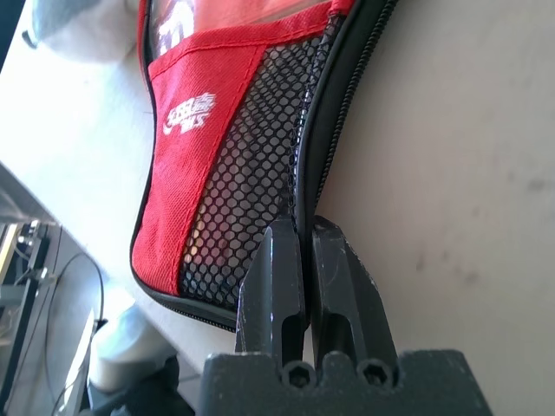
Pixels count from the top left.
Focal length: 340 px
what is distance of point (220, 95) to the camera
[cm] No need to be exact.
14 centimetres.

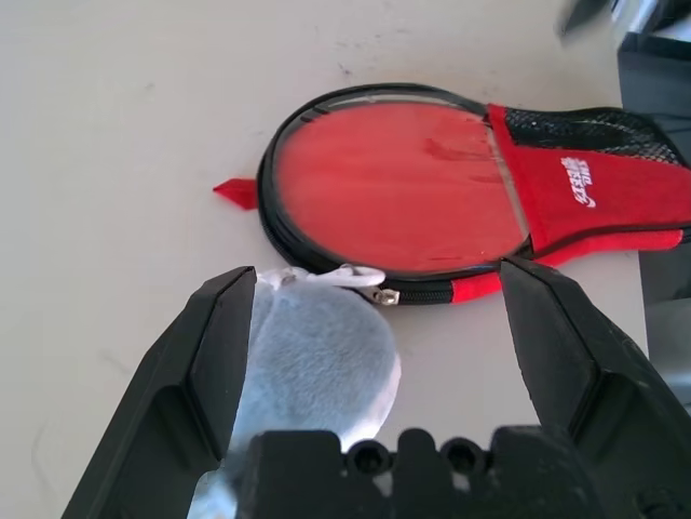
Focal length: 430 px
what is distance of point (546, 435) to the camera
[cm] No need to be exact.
6 centimetres.

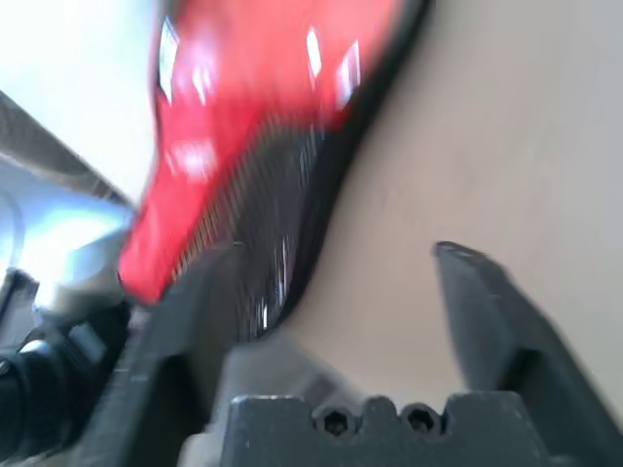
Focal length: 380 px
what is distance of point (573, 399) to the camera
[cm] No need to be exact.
7 centimetres.

